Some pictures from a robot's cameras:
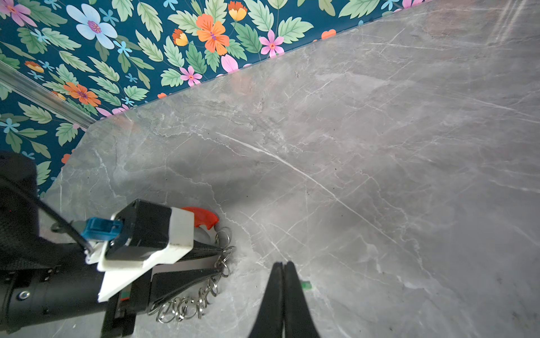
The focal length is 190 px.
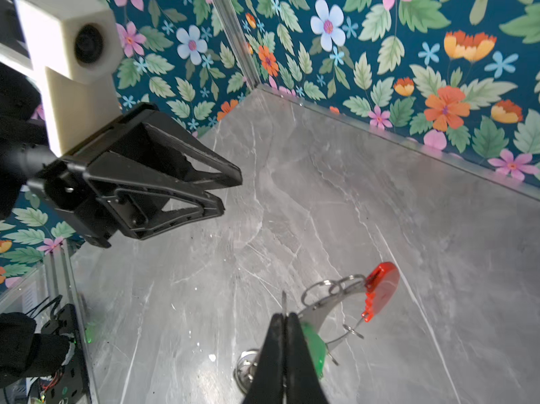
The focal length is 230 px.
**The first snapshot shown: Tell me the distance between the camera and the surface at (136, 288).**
6.6 inches

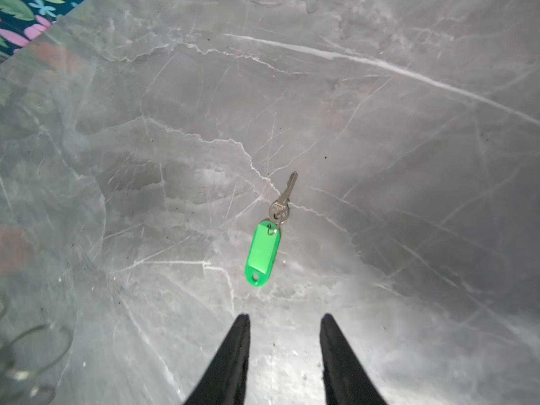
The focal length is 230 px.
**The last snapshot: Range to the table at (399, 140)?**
5.7 inches

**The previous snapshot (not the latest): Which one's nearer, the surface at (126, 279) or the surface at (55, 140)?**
the surface at (55, 140)

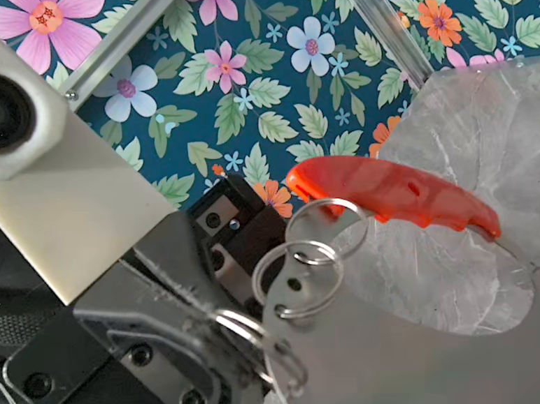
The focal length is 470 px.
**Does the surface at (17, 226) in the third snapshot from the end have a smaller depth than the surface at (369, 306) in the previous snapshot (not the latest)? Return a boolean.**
false

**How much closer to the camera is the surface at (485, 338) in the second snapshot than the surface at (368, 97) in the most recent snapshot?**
23.4 inches

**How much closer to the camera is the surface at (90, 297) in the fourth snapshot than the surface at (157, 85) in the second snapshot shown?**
19.0 inches

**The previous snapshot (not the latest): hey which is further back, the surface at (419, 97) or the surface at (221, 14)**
the surface at (221, 14)

